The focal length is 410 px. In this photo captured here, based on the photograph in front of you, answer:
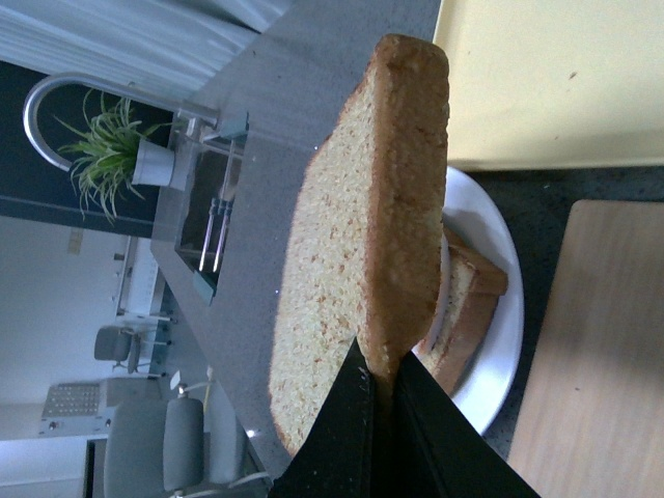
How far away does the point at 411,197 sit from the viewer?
88mm

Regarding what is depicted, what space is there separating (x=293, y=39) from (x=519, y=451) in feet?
2.04

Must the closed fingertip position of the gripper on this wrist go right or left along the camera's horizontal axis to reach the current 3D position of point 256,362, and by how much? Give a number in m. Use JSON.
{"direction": "left", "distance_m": 0.113}

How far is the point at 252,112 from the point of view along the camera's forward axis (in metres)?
0.77

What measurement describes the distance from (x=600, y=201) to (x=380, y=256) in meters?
0.15

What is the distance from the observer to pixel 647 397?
157mm

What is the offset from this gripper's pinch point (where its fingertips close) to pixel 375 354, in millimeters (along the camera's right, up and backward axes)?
(1, 2, 16)

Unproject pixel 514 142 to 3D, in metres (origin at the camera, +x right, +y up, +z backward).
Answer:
(0.106, 0.065, -0.240)

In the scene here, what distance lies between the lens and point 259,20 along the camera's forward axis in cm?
76.8

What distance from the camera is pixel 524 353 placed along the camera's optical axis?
21.7 cm

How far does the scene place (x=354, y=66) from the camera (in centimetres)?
43.9

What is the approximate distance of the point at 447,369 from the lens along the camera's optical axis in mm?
220

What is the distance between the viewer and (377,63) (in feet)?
0.31

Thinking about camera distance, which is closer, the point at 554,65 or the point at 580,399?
the point at 580,399

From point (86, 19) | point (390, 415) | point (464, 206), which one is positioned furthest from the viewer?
point (86, 19)

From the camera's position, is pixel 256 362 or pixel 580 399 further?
pixel 256 362

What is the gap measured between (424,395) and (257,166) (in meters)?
0.66

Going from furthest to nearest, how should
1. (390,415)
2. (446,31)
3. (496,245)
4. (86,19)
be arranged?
(86,19) → (446,31) → (496,245) → (390,415)

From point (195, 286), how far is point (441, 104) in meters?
0.93

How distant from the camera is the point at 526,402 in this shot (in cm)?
19.9

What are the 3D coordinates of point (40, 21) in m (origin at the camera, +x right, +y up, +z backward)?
(-0.708, 0.565, -0.995)

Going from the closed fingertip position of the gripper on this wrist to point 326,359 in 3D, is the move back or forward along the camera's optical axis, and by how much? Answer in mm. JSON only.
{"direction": "forward", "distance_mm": 24}

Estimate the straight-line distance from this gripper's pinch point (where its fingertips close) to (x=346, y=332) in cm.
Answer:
0.9

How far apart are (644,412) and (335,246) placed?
137mm

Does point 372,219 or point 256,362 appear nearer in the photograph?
point 372,219

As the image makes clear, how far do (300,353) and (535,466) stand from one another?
0.13m

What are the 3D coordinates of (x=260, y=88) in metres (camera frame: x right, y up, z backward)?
(-0.130, 0.299, -0.744)
